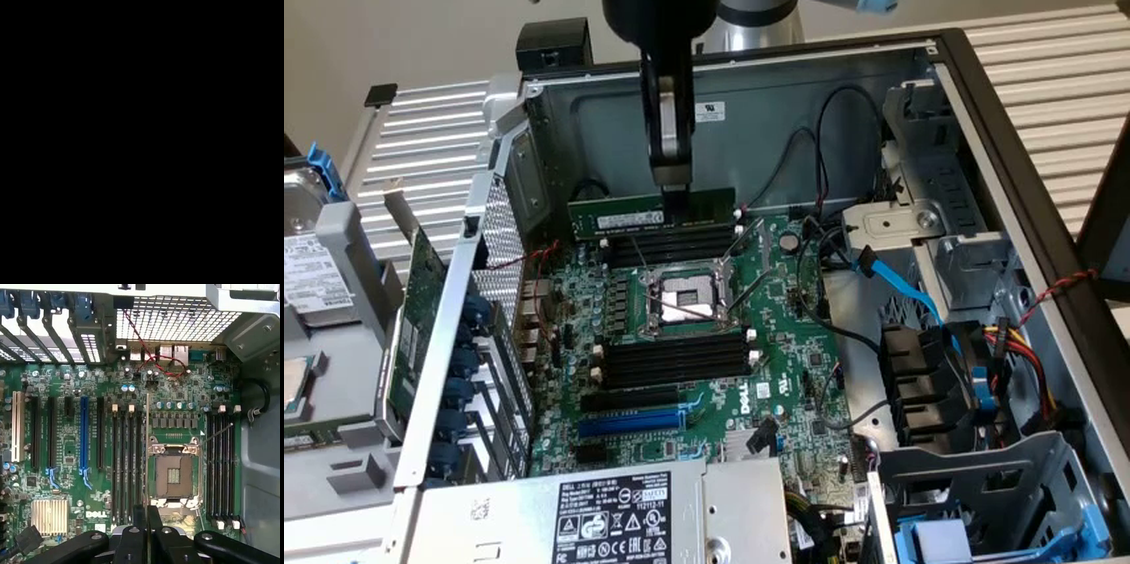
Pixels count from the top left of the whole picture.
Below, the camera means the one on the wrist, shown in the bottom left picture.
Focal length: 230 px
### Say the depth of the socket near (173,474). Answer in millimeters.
Roughly 304 mm.

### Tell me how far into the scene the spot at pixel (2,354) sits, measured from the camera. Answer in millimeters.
Approximately 252 mm.

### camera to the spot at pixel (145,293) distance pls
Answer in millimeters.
Around 152 mm.

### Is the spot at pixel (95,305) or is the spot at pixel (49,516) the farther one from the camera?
The spot at pixel (49,516) lies farther out.

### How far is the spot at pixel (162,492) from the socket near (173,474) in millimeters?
It's about 28 mm.

